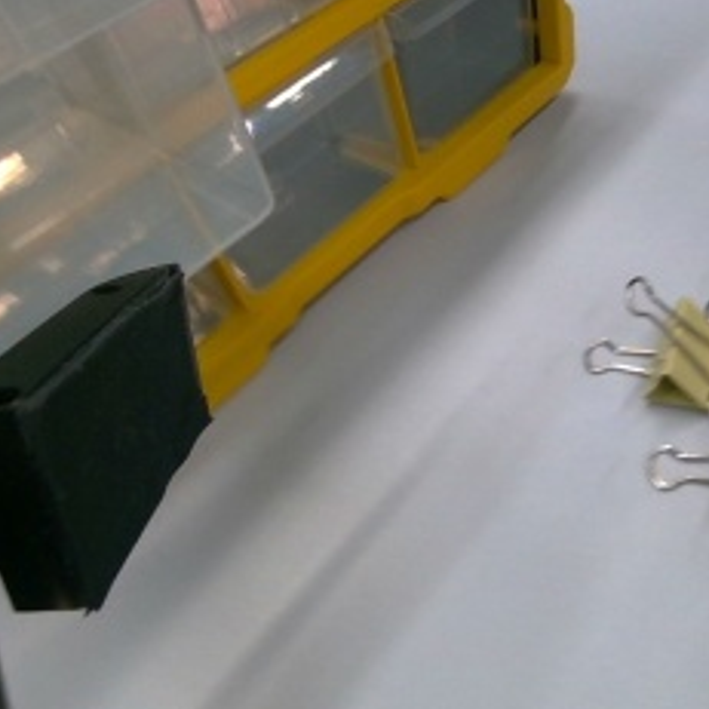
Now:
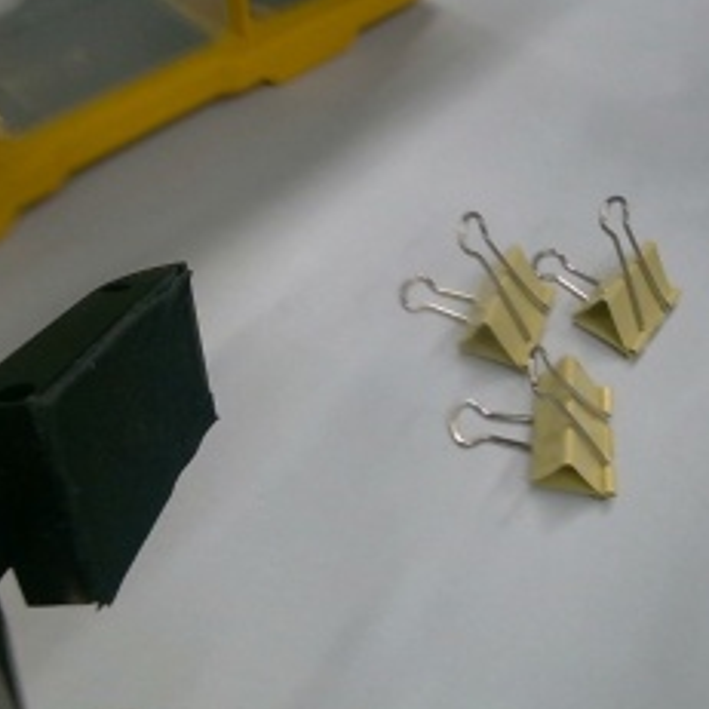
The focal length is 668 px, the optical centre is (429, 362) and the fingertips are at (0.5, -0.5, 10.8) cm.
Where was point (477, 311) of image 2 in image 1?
[658, 364]
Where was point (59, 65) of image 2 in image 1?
[284, 228]
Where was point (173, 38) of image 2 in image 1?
[365, 185]
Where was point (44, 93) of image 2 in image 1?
[277, 253]
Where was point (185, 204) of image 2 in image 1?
[390, 316]
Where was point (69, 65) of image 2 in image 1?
[291, 227]
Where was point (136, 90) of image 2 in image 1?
[341, 233]
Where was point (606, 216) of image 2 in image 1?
out of view
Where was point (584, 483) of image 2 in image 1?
out of view
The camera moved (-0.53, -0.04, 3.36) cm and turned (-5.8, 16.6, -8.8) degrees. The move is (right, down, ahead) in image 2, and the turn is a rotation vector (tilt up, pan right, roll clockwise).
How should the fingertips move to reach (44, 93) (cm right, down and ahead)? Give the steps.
Match in image 1: (277, 253)
Lens distortion: small, but the shift is too small to rely on once the turn is undone
Estimated depth ≈ 24.0 cm
Right of the camera ≈ -14.0 cm
Down from the camera ≈ -9.8 cm
Offset = (right, down, depth) - fingertips = (-14.0, -9.8, 24.0) - (0.5, -0.5, 10.8) = (-14.5, -9.3, 13.2) cm
Would the fingertips close on that exact spot? no
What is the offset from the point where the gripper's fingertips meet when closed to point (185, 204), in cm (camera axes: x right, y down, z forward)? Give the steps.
Match in image 1: (390, 316)
Lens distortion: small
Corrected for the turn = (390, 316) rotated by (5.8, -16.6, 8.8) degrees = (199, 221)
Shift in y = 221 - 204 = 17 px
Pixels from centre = 221 - 362 = -141 px
Depth = (focal length * move down - pixels from centre * move ahead) / shift = (668 * (-0.04) - (-141) * 3.36) / 17 = (-26.72 - (-473.76)) / 17 = 447.04 / 17 = 26.3 cm
Right of the camera = (x - centre x) * depth / focal length = (185 - 429) * 26.3 / 668 = -9.6 cm
Down from the camera = (y - centre y) * depth / focal length = (204 - 362) * 26.3 / 668 = -6.2 cm
Offset = (right, down, depth) - fingertips = (-9.6, -6.2, 26.3) - (0.5, -0.5, 10.8) = (-10.1, -5.7, 15.5) cm
Would the fingertips close on that exact spot? no
